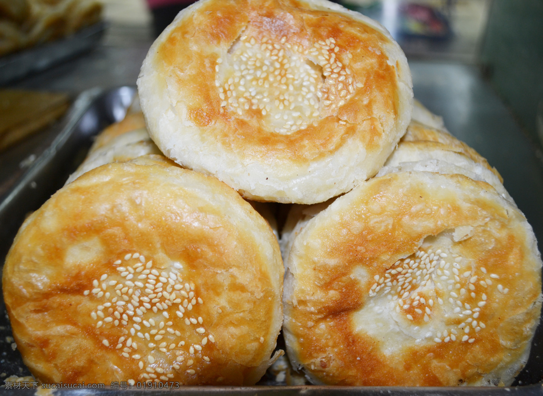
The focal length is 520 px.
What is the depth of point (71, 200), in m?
0.189
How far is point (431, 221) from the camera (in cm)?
19.6
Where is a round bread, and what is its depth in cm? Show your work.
Location: (146, 282)
Endpoints: (5, 277), (280, 286)
Size in pixels = √((280 - 5)² + (286 - 277)²) = 275 px
Physical size ≈ 10.2 cm
Depth = focal length · physical size / size in pixels = 520 · 10.2 / 275 = 19.3 cm
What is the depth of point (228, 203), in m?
0.193
